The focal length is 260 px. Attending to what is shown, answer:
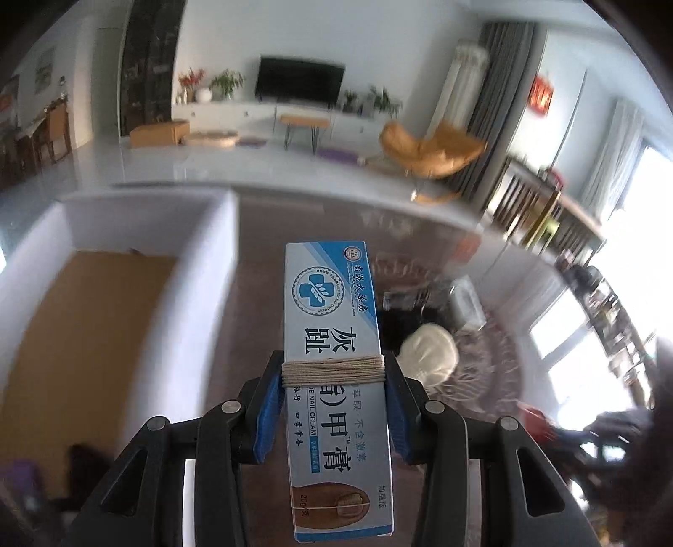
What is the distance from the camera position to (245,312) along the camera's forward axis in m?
0.295

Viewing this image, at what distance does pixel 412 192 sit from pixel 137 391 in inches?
92.68

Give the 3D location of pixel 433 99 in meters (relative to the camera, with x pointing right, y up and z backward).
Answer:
(1.234, 2.275, -2.249)

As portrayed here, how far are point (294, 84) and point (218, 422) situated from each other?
3109 mm

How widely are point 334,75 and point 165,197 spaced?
2883 mm

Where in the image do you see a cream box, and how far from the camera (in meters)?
(335,337), 0.124 meters

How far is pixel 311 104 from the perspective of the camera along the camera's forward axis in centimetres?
233.7

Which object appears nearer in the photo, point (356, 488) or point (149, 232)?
point (356, 488)

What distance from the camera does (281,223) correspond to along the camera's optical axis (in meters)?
0.432

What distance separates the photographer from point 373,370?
116 millimetres

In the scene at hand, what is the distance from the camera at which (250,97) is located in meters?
2.198

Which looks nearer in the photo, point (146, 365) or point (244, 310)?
point (146, 365)

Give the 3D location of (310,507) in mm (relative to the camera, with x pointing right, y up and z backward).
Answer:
(-8, -94, -84)

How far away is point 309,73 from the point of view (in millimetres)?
2053

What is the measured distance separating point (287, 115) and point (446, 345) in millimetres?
2856

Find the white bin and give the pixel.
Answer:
(198, 236)

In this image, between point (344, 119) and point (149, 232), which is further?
point (344, 119)

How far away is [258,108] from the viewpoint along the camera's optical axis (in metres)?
2.209

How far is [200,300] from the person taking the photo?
0.231 meters
